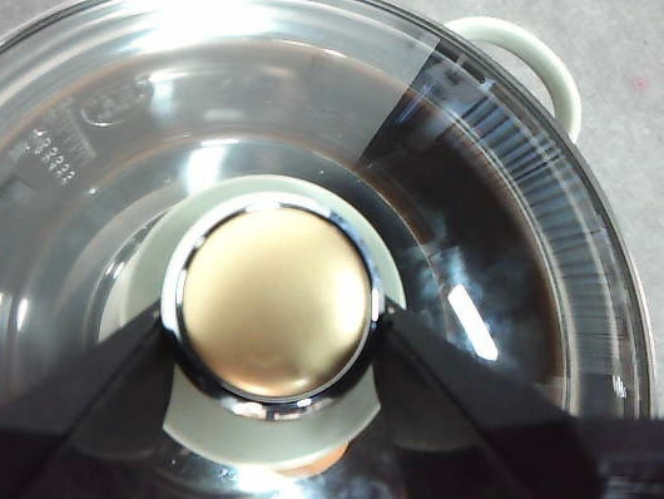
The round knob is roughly 1.4 inches across.
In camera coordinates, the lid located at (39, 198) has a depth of 7.2 inches.
